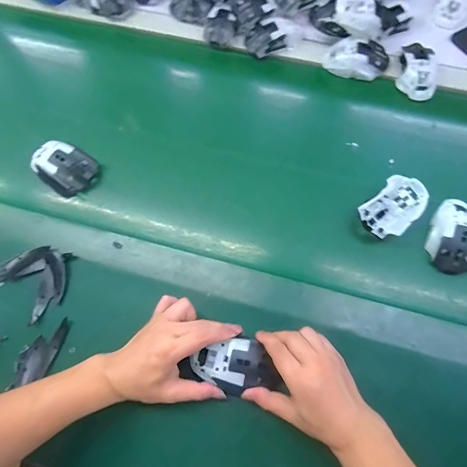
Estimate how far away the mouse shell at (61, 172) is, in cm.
51.0
